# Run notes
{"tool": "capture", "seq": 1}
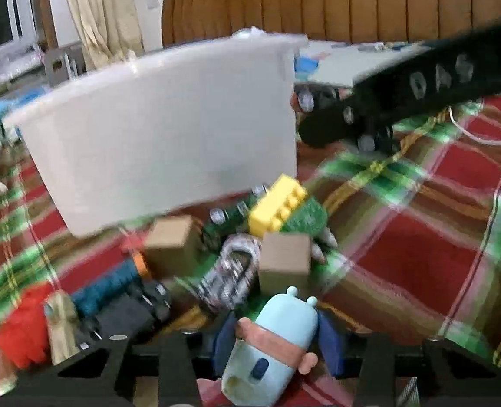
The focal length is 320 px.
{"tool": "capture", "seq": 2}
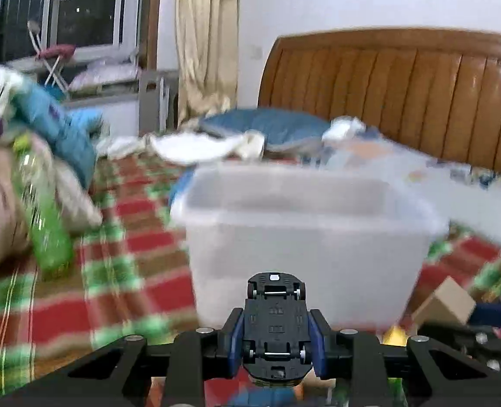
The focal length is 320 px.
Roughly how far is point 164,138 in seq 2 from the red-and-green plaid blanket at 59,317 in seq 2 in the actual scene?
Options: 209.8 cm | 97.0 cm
97.0 cm
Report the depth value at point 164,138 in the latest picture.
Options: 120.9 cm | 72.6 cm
120.9 cm
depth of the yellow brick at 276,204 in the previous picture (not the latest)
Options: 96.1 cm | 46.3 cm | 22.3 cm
22.3 cm
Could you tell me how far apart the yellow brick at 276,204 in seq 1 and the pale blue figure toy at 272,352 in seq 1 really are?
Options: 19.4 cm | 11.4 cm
11.4 cm
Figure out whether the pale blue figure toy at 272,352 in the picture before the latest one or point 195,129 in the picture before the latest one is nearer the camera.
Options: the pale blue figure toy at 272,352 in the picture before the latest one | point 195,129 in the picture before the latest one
the pale blue figure toy at 272,352 in the picture before the latest one
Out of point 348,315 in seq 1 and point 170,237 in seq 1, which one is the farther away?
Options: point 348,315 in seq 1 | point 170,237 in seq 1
point 170,237 in seq 1
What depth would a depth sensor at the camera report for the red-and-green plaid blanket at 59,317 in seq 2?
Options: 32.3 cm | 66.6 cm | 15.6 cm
32.3 cm
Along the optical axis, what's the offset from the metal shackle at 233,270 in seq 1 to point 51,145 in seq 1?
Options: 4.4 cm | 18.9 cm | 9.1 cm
4.4 cm
